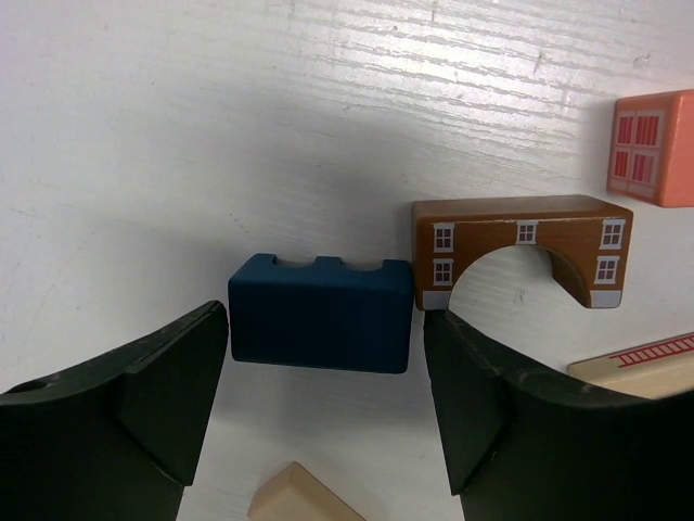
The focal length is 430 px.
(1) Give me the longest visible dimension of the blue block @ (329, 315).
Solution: 5.8 centimeters.
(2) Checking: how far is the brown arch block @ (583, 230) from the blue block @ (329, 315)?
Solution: 7.8 centimeters.
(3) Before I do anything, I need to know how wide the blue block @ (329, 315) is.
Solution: 3.8 centimeters.
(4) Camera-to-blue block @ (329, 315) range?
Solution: 13.4 centimeters.
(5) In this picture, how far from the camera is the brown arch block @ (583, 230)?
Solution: 11.8 centimeters.
